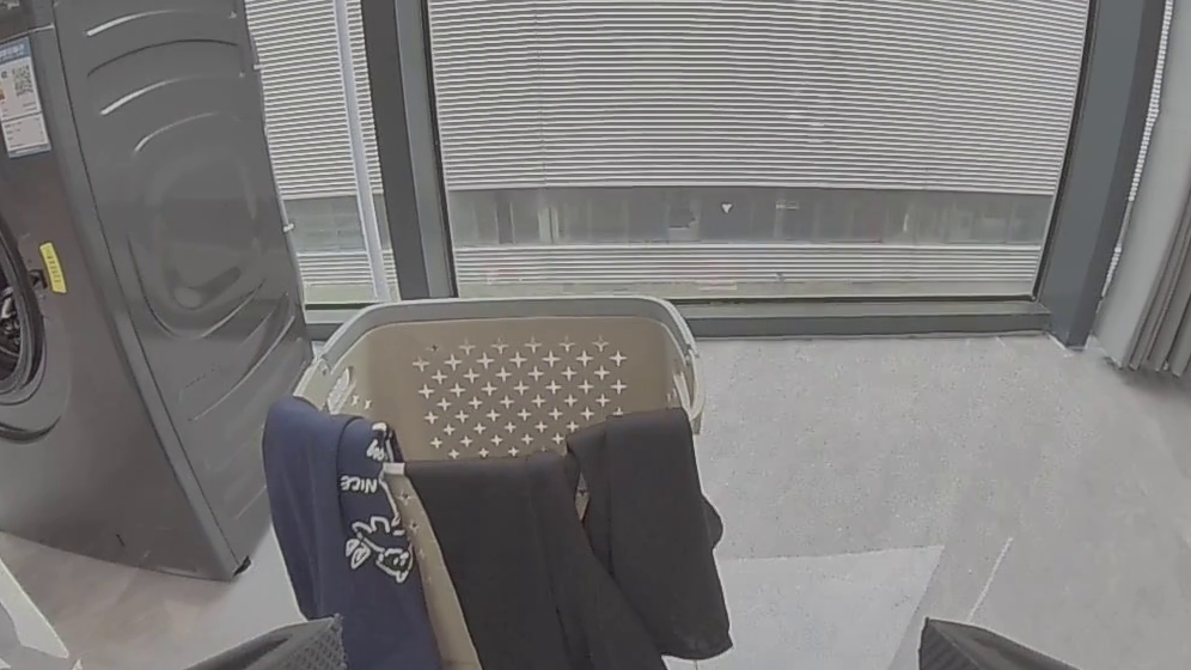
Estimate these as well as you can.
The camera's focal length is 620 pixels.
the black garment located at (649, 523) how wide
~10.4 centimetres
what depth is the laundry basket at
~75.3 centimetres
Estimate depth: the black garment located at (649, 523).
~49.5 centimetres
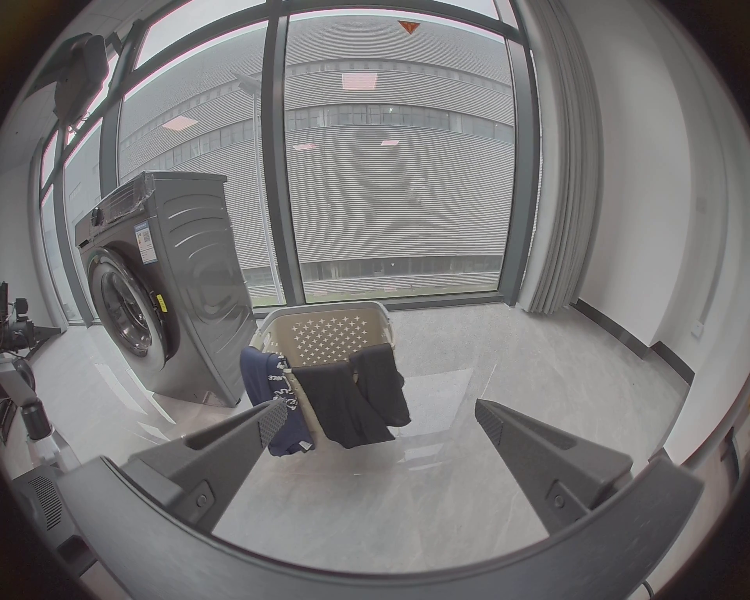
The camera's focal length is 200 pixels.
the garment located at (379, 380) how wide
~10.4 centimetres
what depth is the garment located at (379, 380) at
~44.6 centimetres
